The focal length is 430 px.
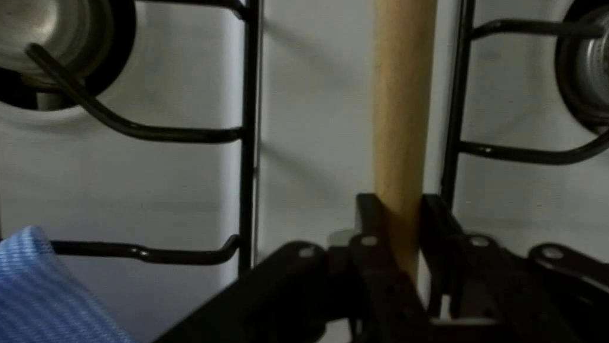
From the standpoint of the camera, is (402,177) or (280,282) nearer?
(280,282)

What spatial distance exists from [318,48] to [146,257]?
130mm

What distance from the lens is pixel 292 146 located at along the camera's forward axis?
22.4 centimetres

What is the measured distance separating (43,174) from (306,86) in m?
0.154

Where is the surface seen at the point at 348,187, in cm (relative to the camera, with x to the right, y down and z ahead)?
(2.3, 0.8, 22.7)

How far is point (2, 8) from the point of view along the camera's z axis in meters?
0.215

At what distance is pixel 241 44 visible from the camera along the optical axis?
0.745ft

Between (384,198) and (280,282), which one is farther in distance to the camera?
(384,198)

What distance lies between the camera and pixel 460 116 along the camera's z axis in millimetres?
226

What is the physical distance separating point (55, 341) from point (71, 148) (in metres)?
0.100

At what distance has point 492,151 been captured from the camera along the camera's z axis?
204 millimetres

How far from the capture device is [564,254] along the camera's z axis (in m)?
0.116

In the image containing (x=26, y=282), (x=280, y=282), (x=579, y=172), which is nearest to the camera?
(x=280, y=282)

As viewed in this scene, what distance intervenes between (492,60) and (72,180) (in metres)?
0.243

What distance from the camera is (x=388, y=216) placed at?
0.160 meters

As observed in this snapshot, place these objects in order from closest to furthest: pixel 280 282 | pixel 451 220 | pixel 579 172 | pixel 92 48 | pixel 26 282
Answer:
1. pixel 280 282
2. pixel 451 220
3. pixel 26 282
4. pixel 92 48
5. pixel 579 172

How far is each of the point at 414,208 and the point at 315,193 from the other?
0.254ft

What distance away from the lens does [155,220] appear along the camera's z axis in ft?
0.821

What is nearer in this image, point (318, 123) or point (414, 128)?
point (414, 128)

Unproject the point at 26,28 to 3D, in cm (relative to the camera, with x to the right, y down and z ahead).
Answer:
(-13.5, -6.9, 21.6)

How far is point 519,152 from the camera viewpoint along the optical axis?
0.200m

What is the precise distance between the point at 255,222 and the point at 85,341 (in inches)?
3.78

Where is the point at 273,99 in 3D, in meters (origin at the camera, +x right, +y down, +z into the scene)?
(-0.016, -0.037, 0.220)
